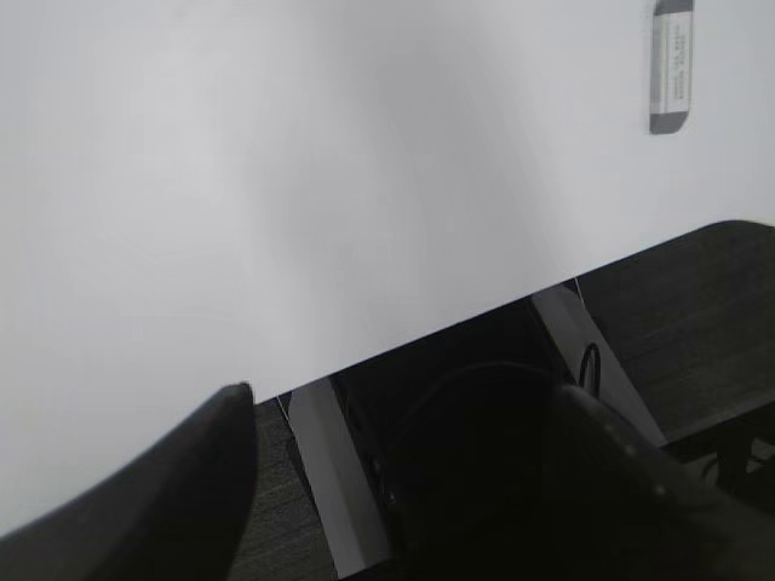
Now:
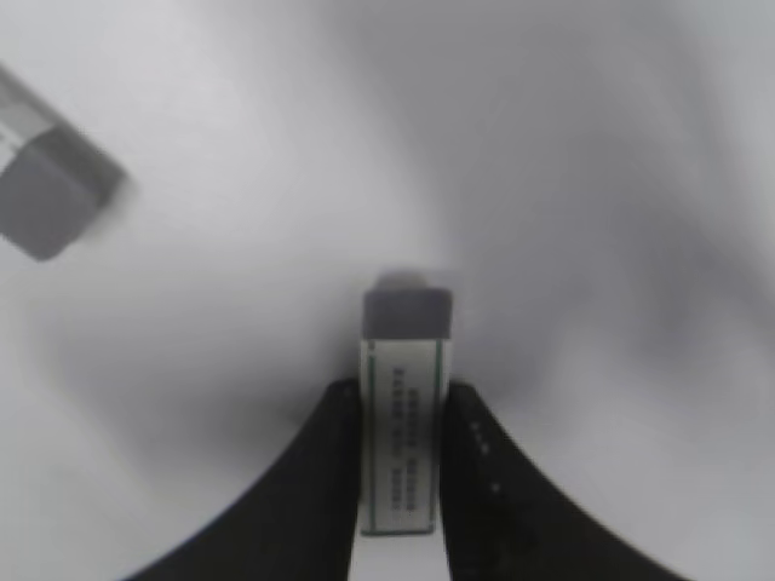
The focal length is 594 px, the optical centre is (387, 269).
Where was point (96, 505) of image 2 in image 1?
[504, 76]
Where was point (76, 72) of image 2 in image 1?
out of view
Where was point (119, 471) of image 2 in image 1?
[521, 59]
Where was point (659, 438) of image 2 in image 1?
[745, 106]
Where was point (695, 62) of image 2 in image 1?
out of view
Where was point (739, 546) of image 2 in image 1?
[771, 188]
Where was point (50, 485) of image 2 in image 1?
[491, 59]
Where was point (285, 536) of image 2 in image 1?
on the gripper
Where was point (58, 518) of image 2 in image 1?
[486, 80]
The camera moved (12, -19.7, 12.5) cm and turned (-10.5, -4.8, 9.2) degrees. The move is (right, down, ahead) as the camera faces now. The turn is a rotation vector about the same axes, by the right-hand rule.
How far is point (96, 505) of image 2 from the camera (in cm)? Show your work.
In image 1: (504, 76)
Lens distortion: small
Without the rotation = (504, 76) rotated by (10.5, 4.8, -9.2) degrees = (524, -81)
Shift in y = -81 - 505 = -586 px
Pixels from centre = -81 - 269 = -350 px
Depth = (focal length * move down - pixels from centre * move ahead) / shift = (594 * (-19.7) - (-350) * 12.5) / (-586) = (-11701.8 - (-4375)) / (-586) = -7326.8 / (-586) = 12.5 cm
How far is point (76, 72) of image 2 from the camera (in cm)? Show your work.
In image 1: out of view, so can't triangulate
Depth: about 9.1 cm
